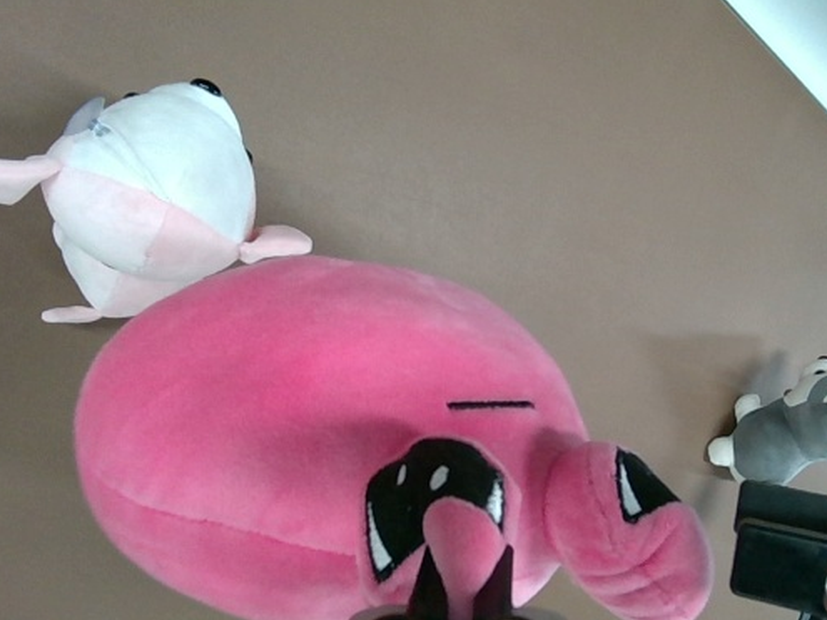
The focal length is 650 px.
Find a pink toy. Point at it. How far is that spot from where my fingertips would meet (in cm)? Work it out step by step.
Where the fingertips would meet: at (467, 606), depth ≈ 16.4 cm
Pink toy: at (286, 421), depth ≈ 18.7 cm
Forward = object depth - fingertip depth = 18.7 - 16.4 = 2.3 cm
Right of the fingertips ≈ -5.4 cm
Down from the fingertips ≈ -4.5 cm
Straight-line distance = sqrt(forward^2 + right^2 + down^2) = sqrt(2.3^2 + (-5.4)^2 + (-4.5)^2) = 7.4 cm
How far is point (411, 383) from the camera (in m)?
0.196
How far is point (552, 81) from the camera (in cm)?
61.4
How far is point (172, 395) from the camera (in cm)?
18.6
